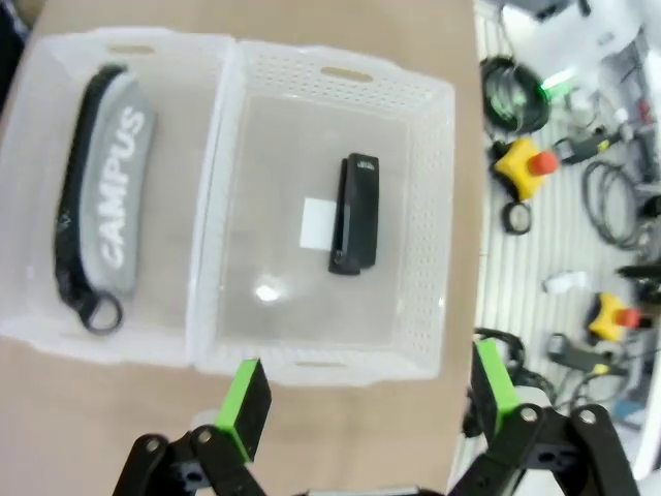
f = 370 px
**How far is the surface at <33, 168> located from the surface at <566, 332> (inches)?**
About 34.0 in

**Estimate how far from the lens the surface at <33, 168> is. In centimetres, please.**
About 28.2 cm

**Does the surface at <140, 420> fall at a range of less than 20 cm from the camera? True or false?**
False

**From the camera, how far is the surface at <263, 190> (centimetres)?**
About 36.4 cm

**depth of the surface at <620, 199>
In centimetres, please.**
About 67.7 cm

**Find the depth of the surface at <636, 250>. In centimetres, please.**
About 67.7 cm

